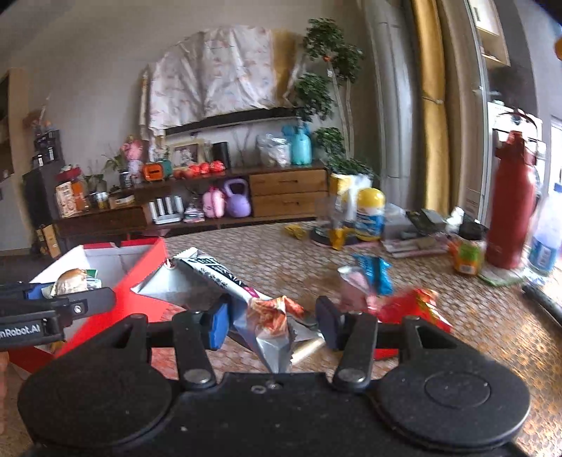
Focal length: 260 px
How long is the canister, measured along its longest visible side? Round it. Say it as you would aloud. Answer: eleven centimetres
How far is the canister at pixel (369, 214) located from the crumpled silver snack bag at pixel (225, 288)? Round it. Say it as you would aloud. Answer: forty-four centimetres
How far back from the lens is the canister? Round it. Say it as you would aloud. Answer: fifty-two centimetres
